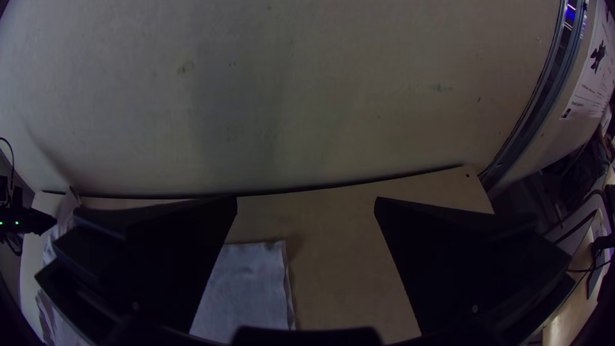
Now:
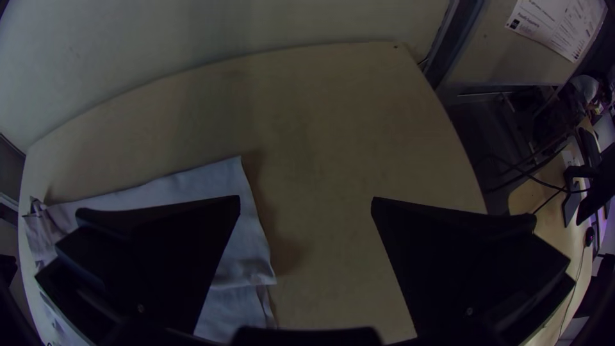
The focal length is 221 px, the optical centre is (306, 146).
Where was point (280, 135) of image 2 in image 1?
[350, 314]
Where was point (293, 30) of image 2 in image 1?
[362, 162]
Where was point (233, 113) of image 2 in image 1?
[291, 281]
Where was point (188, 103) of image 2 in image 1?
[228, 252]
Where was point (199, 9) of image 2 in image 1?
[240, 131]
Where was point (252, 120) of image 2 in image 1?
[316, 293]
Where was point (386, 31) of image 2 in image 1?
[460, 153]
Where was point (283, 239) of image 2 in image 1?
out of view
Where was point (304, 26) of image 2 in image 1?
[377, 158]
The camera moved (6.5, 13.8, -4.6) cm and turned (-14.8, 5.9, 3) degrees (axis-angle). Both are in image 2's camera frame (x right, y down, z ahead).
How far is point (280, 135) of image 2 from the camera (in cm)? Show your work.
In image 1: (350, 314)
Lens distortion: too large to triangulate
Depth by eye ≈ 27.1 cm
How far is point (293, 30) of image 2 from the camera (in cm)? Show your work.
In image 1: (362, 162)
Lens distortion: too large to triangulate
Depth by eye ≈ 33.1 cm
